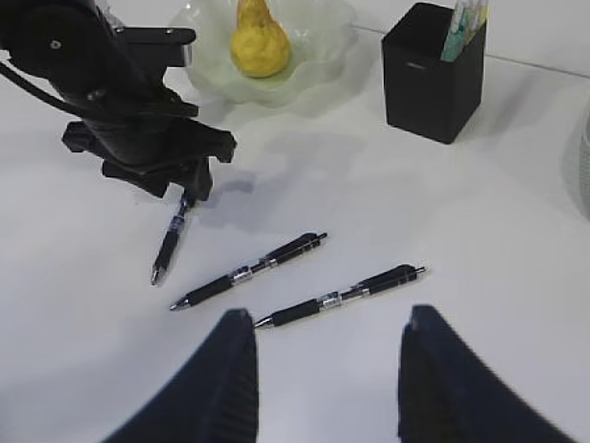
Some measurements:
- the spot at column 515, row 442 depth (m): 0.075
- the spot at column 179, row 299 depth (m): 0.564
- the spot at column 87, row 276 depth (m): 0.599
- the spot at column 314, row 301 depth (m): 0.528
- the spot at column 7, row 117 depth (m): 0.775
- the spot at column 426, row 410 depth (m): 0.097
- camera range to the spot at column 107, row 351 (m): 0.544
